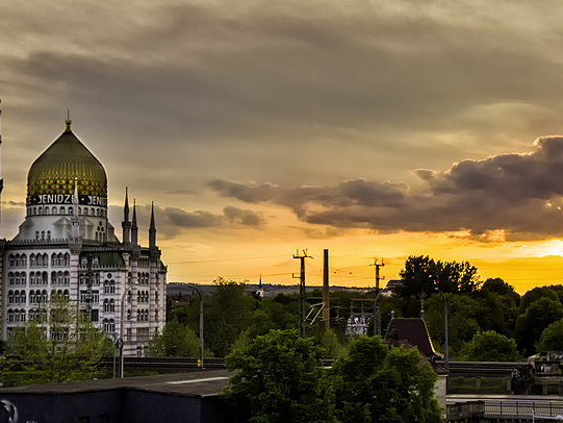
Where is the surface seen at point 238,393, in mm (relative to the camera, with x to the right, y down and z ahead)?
(-1855, 7949, 44063)

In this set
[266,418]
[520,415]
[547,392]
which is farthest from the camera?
[547,392]

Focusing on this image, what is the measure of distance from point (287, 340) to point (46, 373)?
33757mm

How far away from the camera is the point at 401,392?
43916mm

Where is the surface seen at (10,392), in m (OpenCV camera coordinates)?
(-11.93, 7.98, 45.03)

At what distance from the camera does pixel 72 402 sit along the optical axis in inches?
1727

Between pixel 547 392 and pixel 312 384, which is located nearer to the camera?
pixel 312 384

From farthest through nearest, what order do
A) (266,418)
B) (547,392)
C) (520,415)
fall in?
1. (547,392)
2. (520,415)
3. (266,418)

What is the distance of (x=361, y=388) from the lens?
44.0 meters

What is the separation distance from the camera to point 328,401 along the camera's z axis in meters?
42.3

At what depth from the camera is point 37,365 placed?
77.4m

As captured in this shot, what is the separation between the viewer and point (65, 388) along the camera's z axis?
4645 centimetres

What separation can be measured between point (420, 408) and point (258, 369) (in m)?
7.43

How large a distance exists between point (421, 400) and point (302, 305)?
24732 mm

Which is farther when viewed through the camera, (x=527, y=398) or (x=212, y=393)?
(x=527, y=398)

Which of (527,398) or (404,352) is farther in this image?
(527,398)

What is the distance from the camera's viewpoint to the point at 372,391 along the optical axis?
144ft

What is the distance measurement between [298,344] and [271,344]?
4.04 ft

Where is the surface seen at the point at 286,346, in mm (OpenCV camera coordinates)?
(235, 5840, 43504)

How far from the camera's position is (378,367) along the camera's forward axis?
44500 millimetres

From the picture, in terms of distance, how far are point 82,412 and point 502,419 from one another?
25.8 meters

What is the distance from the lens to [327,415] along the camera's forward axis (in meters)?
42.1

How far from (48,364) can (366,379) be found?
36482 mm
